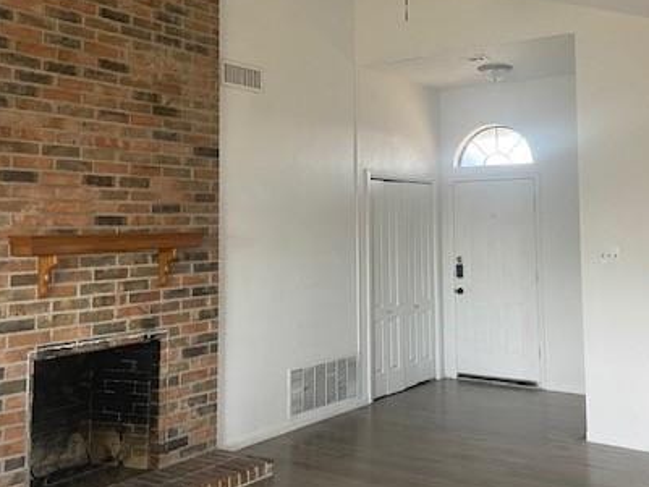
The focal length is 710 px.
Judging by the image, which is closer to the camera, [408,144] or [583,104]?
[583,104]

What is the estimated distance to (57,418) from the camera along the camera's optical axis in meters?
4.47

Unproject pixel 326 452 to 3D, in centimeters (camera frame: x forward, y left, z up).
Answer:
(486, -2, -137)

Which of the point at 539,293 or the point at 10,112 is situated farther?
the point at 539,293

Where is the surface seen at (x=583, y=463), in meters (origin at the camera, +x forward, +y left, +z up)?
(4.46, -1.62, -1.37)

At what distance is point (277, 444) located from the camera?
5069mm

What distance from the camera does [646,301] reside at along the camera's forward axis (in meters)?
4.62

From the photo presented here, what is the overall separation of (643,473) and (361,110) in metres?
3.47

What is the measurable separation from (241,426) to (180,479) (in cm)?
87

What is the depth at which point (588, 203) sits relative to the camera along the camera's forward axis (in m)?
4.84

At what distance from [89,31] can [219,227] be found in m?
1.48

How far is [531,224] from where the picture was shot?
647 cm

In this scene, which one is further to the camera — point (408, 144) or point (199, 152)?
point (408, 144)

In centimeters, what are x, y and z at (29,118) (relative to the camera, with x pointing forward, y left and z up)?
(373, 149, 64)

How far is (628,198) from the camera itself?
4668 mm

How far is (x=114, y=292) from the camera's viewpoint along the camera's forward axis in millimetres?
4159

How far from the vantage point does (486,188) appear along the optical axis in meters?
6.76

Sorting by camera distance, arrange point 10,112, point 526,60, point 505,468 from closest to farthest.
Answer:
point 10,112, point 505,468, point 526,60

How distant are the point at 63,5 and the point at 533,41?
3.18 meters

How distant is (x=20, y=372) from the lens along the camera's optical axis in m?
3.73

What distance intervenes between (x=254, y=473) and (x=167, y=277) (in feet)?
4.16

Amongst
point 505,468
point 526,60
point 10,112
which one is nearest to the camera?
point 10,112

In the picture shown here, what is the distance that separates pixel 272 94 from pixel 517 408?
125 inches
